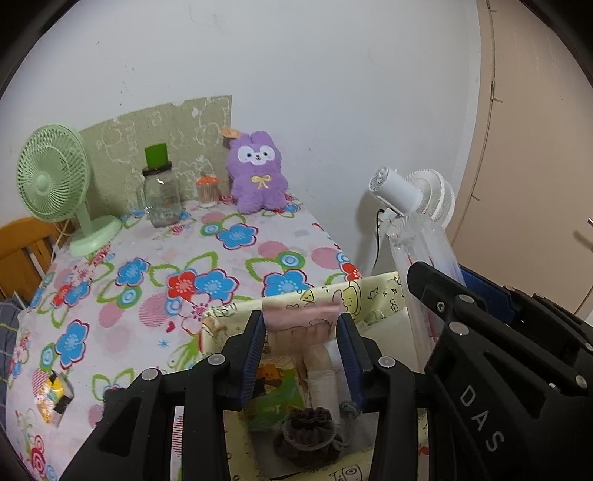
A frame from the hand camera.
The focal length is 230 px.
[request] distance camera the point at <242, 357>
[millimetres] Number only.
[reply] 79
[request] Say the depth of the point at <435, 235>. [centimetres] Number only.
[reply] 12.2
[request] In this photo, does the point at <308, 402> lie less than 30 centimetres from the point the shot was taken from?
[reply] Yes
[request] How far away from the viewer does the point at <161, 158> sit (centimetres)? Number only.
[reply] 38.4
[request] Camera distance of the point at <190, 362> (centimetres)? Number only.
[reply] 22.8
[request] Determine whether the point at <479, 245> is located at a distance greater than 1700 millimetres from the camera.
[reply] No
